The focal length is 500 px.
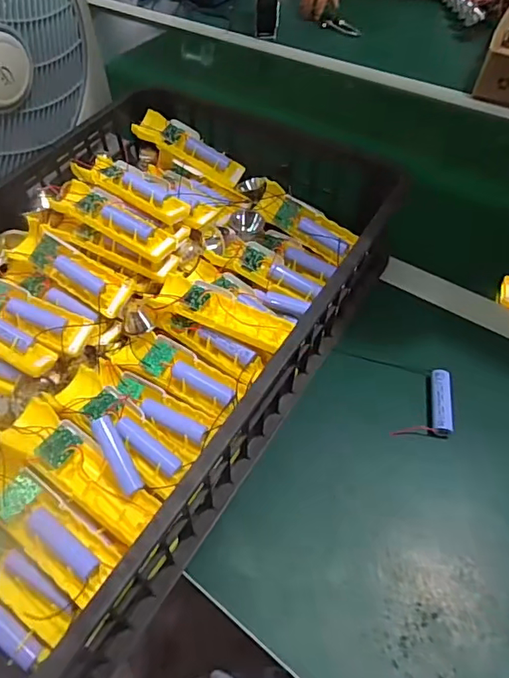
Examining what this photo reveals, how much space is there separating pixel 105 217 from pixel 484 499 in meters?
0.47

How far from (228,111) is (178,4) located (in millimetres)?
764

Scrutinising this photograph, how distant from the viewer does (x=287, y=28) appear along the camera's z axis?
46.02 inches

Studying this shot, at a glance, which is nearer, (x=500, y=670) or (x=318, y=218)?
(x=500, y=670)

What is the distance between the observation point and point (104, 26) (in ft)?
4.07

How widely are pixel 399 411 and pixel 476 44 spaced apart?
0.88 metres

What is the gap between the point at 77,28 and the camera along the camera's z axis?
608mm

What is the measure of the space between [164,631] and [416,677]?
742 mm

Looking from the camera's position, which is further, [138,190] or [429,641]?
[138,190]

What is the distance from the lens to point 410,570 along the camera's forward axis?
0.47 metres

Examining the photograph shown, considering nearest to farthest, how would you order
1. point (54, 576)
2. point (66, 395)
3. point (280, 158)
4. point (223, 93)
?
point (54, 576)
point (66, 395)
point (280, 158)
point (223, 93)

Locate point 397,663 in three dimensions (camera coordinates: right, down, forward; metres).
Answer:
(0.103, 0.242, 0.441)

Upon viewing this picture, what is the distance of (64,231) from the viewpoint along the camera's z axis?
1.810 ft

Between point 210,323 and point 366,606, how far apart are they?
0.888 feet

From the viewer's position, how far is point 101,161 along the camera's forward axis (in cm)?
61.3

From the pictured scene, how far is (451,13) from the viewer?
3.588ft

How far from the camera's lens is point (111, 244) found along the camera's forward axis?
56.0cm

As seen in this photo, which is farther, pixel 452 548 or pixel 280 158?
pixel 280 158

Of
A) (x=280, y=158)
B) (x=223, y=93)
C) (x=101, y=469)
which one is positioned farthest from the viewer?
(x=223, y=93)

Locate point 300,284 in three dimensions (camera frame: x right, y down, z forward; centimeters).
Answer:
(4.8, -6.6, 58.0)

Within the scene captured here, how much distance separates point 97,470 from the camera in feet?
1.42

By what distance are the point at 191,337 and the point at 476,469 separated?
1.006ft

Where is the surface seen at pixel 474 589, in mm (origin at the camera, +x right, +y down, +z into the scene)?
(174, 198, 470)
